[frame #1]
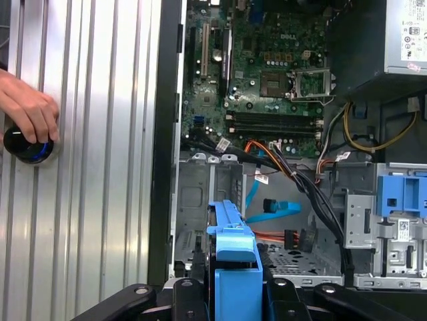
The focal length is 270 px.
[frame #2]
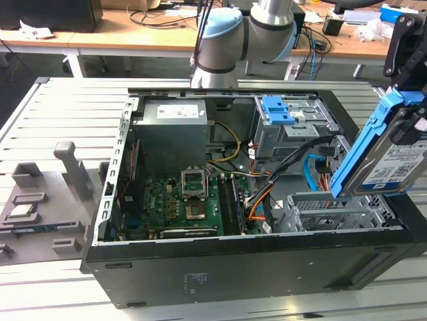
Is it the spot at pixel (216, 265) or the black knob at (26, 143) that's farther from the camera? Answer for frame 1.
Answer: The black knob at (26, 143).
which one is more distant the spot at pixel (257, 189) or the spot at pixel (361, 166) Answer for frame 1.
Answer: The spot at pixel (257, 189).
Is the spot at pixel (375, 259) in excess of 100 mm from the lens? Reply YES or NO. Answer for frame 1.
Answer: YES.
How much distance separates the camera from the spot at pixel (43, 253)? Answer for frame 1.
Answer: About 441 mm.
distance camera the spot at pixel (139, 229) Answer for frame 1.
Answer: About 451 mm.
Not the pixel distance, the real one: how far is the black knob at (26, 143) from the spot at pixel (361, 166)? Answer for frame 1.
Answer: About 469 mm.
